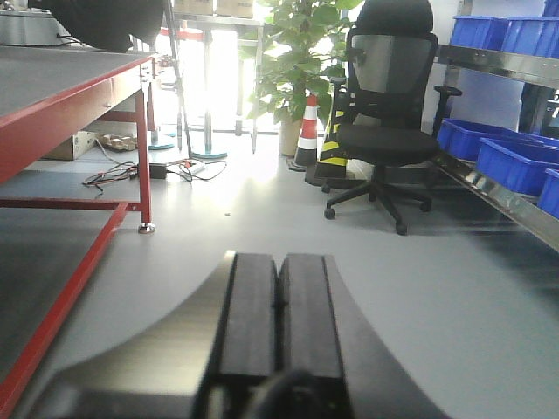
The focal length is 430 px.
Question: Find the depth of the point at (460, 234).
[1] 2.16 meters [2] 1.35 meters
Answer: 1

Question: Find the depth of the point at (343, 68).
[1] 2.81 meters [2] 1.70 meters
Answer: 1

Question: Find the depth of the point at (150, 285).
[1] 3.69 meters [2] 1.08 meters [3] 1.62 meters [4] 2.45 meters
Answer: 3

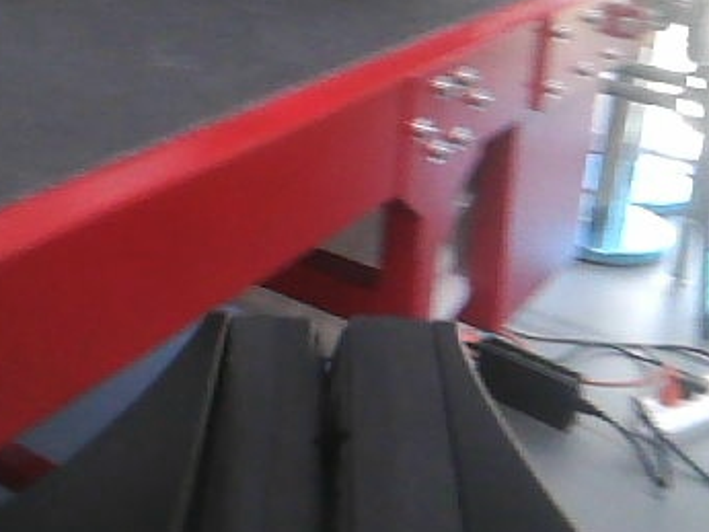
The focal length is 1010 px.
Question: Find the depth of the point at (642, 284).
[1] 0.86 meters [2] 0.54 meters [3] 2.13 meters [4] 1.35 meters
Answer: 3

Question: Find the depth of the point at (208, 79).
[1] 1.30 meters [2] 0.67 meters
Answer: 2

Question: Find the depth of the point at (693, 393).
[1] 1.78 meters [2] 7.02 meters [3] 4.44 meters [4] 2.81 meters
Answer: 1

